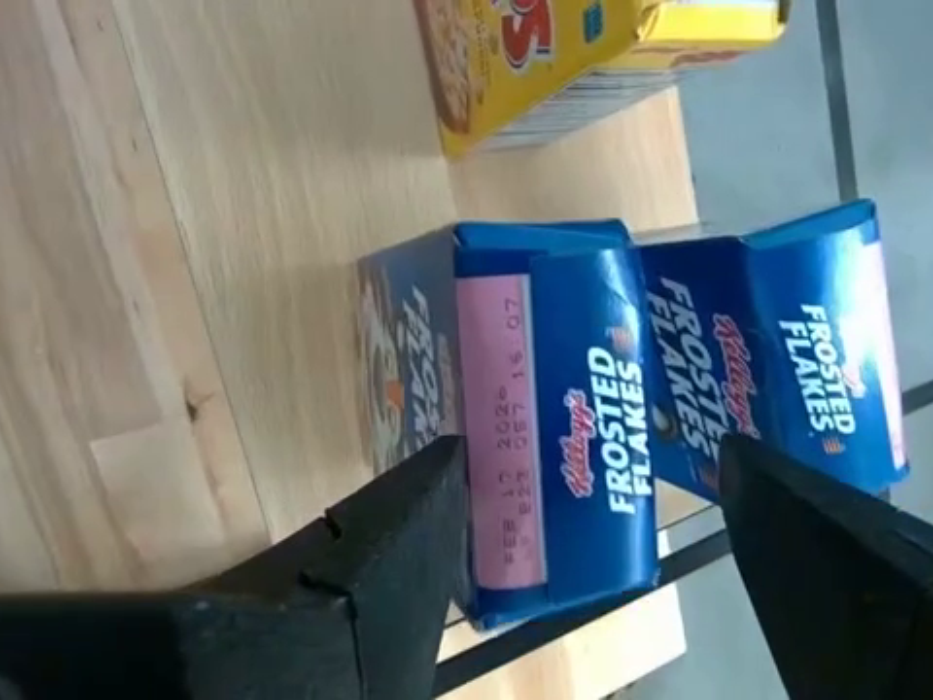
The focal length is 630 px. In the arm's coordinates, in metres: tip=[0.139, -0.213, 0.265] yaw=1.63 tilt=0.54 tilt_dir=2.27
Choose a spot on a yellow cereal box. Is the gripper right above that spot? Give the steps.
Yellow cereal box: pixel (543, 65)
Going straight down, the gripper lands at: (590, 453)
Error right in the image ≈ 0.010 m, after correcting for the viewing angle (in raw pixels, the point is left of the landing spot)
Error up in the image ≈ 0.085 m
Image right, in the arm's axes = (cos(yaw), sin(yaw)) = (cos(1.63), sin(1.63)) = (-0.059, 0.998)
Image up, in the arm's axes = (-sin(yaw), cos(yaw)) = (-0.998, -0.059)
Move = error right · image right + error up · image up = 0.010 · (-0.059, 0.998) + 0.085 · (-0.998, -0.059) = (-0.085, 0.005) m
Target = tip + move = (0.139, -0.213) + (-0.085, 0.005) = (0.054, -0.208) m
Distance to move = √((-0.085)² + 0.005²) = 0.085 m
Lined up (within 0.02 m)? 0.085 ≥ 0.02, so no
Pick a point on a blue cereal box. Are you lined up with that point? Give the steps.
Blue cereal box: pixel (768, 300)
Going straight down, the gripper lands at: (590, 453)
Error right in the image ≈ 0.046 m
Error up in the image ≈ 0.028 m
Image right, in the arm's axes = (cos(yaw), sin(yaw)) = (cos(1.63), sin(1.63)) = (-0.059, 0.998)
Image up, in the arm's axes = (-sin(yaw), cos(yaw)) = (-0.998, -0.059)
Move = error right · image right + error up · image up = 0.046 · (-0.059, 0.998) + 0.028 · (-0.998, -0.059) = (-0.031, 0.044) m
Target = tip + move = (0.139, -0.213) + (-0.031, 0.044) = (0.108, -0.169) m
Distance to move = √((-0.031)² + 0.044²) = 0.054 m
Lined up (within 0.02 m)? 0.054 ≥ 0.02, so no
